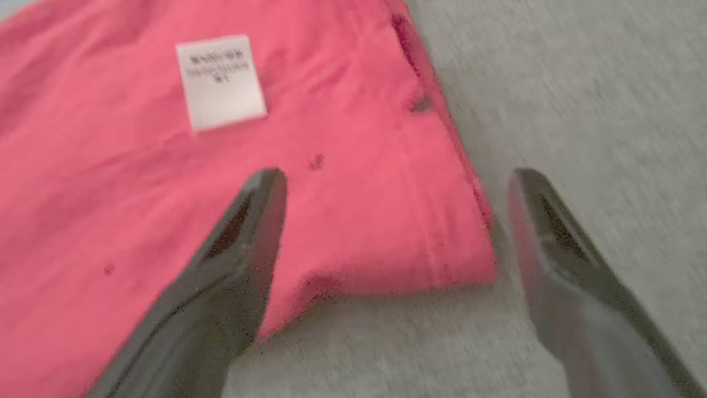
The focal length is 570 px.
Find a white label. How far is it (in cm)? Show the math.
Pixel: (218, 65)
Edge pixels: (211, 40), (229, 123)
Apparent size = √((229 - 211)² + (123 - 40)²) = 85 px
Real size ≈ 3.1 cm
Depth = focal length × real size / apparent size = 570 × 3.1 / 85 = 20.8 cm
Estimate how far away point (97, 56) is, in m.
0.255
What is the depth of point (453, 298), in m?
0.154
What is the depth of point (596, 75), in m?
0.183
